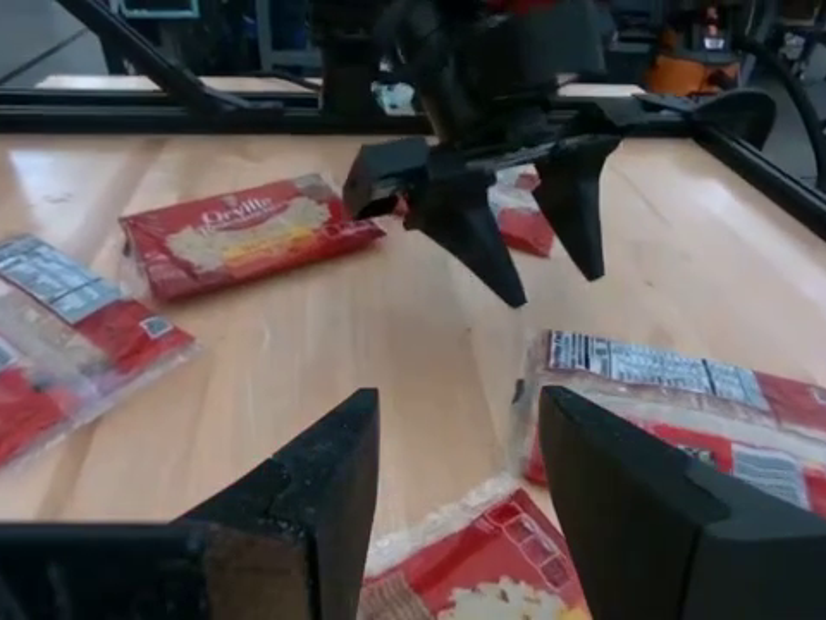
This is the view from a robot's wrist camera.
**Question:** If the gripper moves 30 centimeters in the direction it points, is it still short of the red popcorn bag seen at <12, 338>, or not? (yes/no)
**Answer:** no

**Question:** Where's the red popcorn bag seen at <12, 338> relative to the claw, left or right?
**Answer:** left

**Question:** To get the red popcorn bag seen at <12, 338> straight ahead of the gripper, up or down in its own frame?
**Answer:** down

